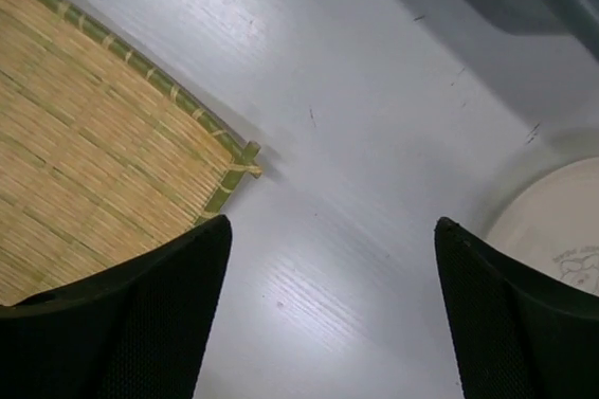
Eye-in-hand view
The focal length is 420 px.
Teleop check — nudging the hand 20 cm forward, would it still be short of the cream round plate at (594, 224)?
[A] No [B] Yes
A
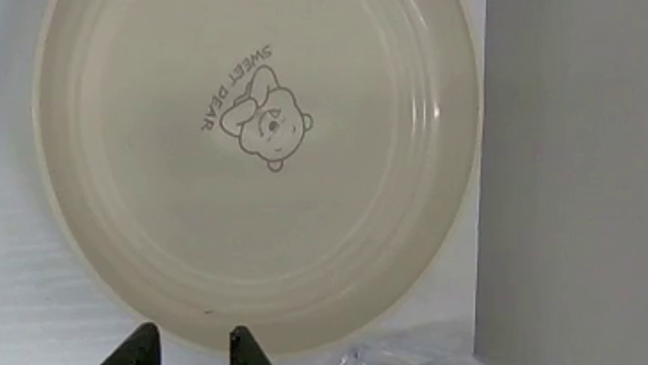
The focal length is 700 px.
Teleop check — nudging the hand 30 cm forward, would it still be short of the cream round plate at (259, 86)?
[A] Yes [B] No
B
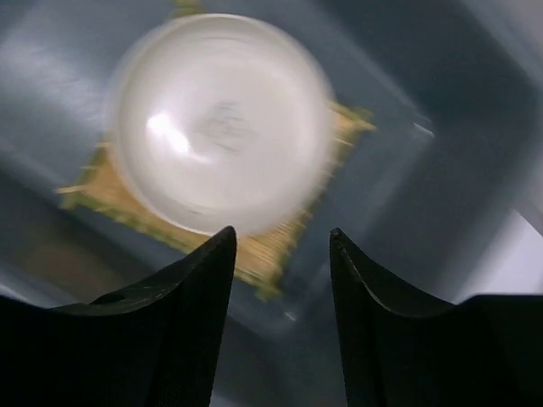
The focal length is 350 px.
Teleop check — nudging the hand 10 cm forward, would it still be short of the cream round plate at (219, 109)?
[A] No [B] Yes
B
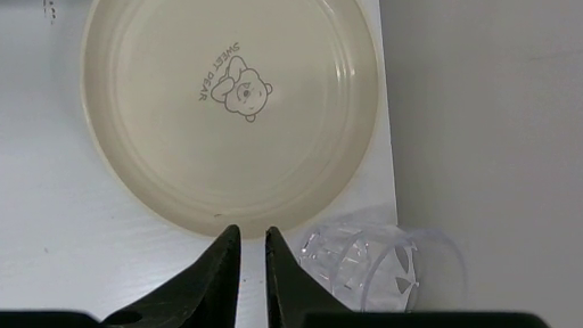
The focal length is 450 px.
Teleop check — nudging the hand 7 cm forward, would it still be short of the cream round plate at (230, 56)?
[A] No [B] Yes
B
